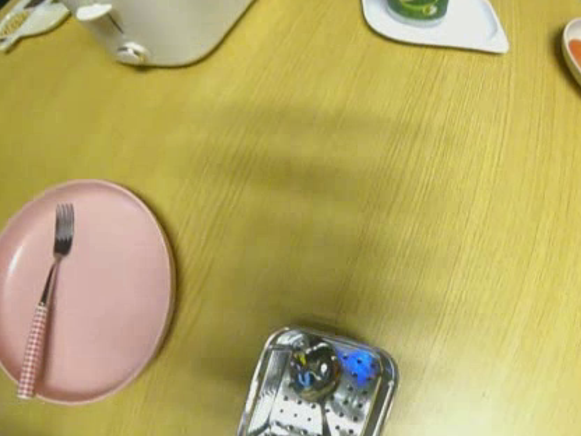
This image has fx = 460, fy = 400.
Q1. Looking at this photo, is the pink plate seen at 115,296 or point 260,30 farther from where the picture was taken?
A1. Point 260,30, I'd say.

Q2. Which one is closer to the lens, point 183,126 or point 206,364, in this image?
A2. Point 206,364, I think.

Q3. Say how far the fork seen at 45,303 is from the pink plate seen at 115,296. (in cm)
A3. Estimated: 6.9 centimetres.

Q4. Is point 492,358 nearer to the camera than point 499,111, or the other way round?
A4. Point 492,358, it seems.

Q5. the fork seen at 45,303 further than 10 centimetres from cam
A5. yes

